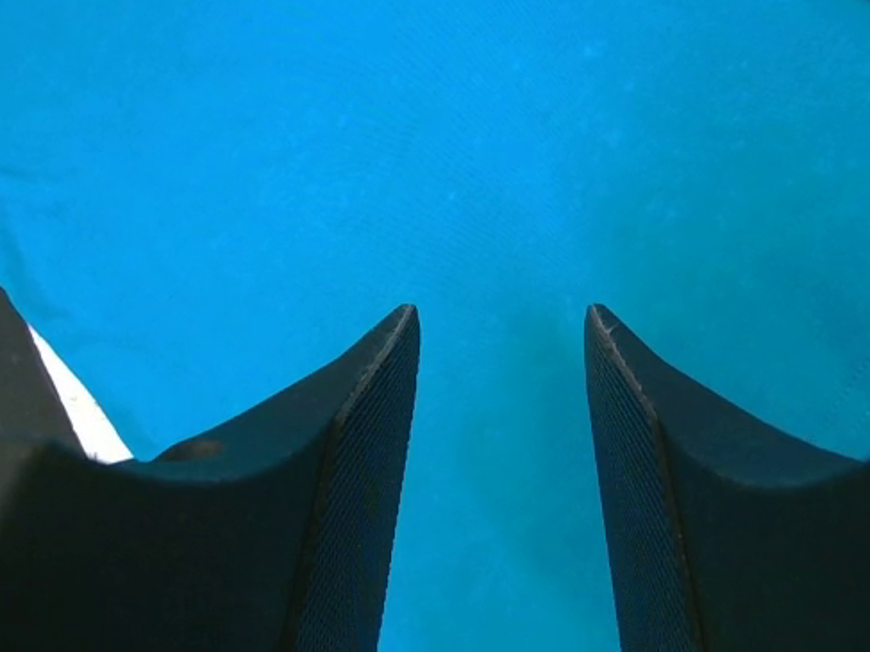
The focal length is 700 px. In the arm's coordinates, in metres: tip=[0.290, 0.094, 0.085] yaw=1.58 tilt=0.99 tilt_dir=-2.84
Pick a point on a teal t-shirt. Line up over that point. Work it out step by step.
Teal t-shirt: pixel (713, 66)
Where the gripper would land: (598, 306)
Offset right in the picture ≈ 0.036 m
Offset up in the picture ≈ 0.070 m
Picture right, in the arm's axes = (cos(yaw), sin(yaw)) = (cos(1.58), sin(1.58)) = (-0.009, 1.000)
Picture up, in the arm's axes = (-sin(yaw), cos(yaw)) = (-1.000, -0.009)
Move = offset right * picture right + offset up * picture up = 0.036 * (-0.009, 1.000) + 0.070 * (-1.000, -0.009) = (-0.070, 0.035) m
New position = tip + move = (0.290, 0.094) + (-0.070, 0.035) = (0.220, 0.129) m
Length of the move = sqrt((-0.070)^2 + 0.035^2) = 0.078 m
Already lined up (within 0.02 m)? 0.078 >= 0.02, so no
